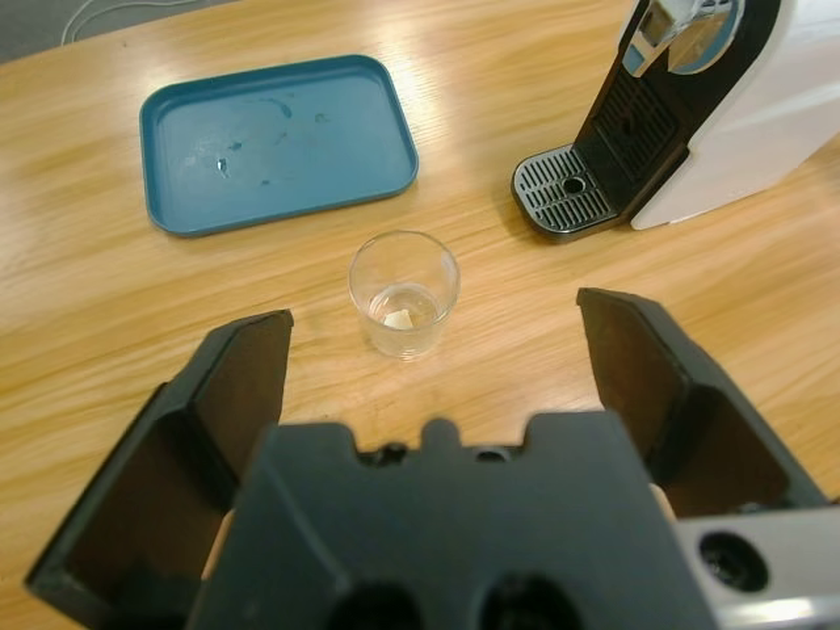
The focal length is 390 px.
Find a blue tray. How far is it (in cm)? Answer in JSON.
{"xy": [284, 141], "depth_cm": 37.0}
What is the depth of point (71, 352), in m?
0.30
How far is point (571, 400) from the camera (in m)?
0.32
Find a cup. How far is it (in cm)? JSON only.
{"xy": [403, 272], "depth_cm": 33.8}
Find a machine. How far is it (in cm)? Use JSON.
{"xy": [718, 95], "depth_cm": 22.3}
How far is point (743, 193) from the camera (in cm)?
37.1
